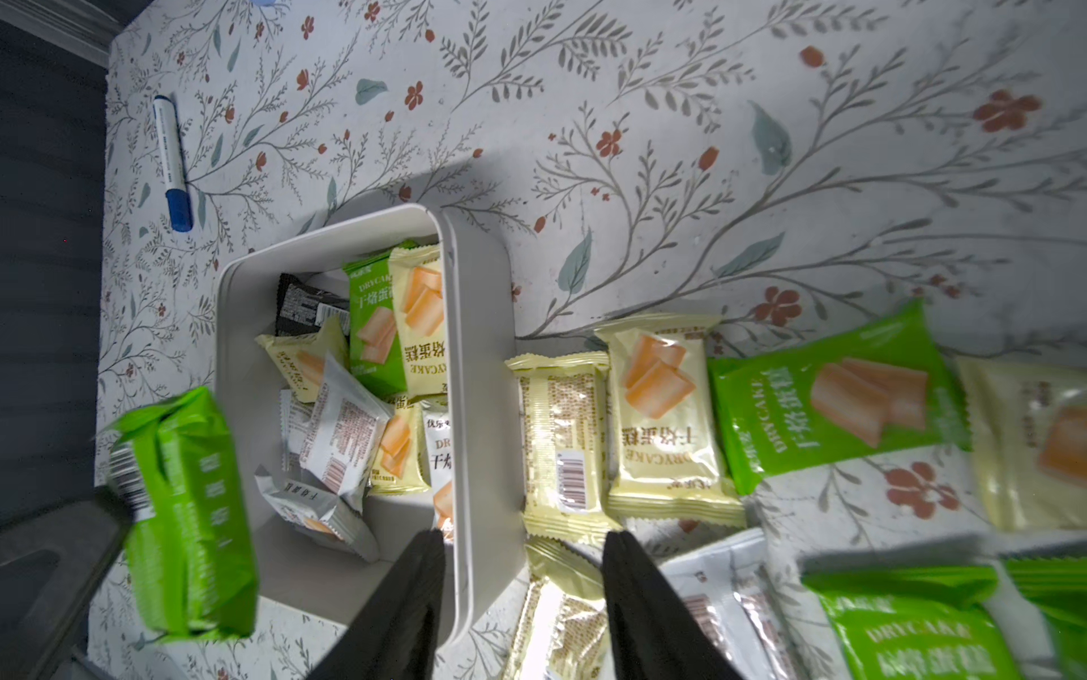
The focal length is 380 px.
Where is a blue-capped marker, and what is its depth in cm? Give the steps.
Location: (171, 160)
Edge pixels: (160, 95), (183, 232)
Span in the image = √((183 − 160)² + (232 − 95)²) = 139 px
Physical span ≈ 15.0 cm
Depth = focal length × physical span / span in the image = 380 × 15.0 / 139 = 41.0 cm
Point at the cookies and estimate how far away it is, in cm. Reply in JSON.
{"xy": [658, 412], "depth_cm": 16.5}
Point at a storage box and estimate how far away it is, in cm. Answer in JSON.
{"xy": [482, 352], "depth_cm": 18.2}
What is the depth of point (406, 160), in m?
0.260
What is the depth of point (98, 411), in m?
0.465
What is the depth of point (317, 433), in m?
0.240
